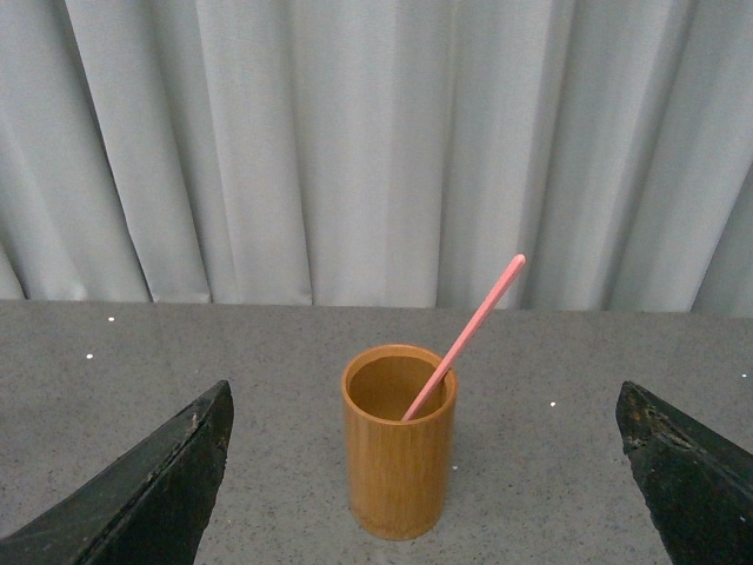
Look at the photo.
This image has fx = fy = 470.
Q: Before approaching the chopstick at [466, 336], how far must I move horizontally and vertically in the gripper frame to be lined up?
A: It's 0.052m right and 0.119m down in the gripper's frame.
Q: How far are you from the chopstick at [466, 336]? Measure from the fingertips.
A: It measures 0.227m.
